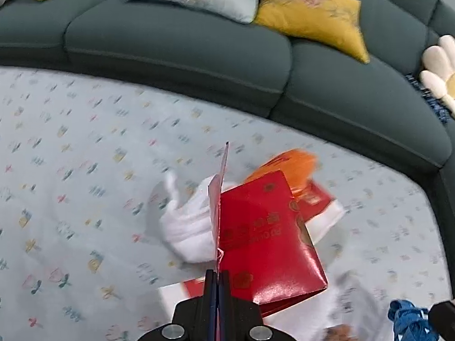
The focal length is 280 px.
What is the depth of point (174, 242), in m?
0.273
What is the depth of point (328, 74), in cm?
72.1
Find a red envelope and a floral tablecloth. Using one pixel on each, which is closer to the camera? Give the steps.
Red envelope: pixel (262, 241), depth ~ 14.6 cm
Floral tablecloth: pixel (13, 205), depth ~ 25.2 cm
Compare the depths: 14.6 < 25.2
Closer: red envelope
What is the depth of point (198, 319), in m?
0.088
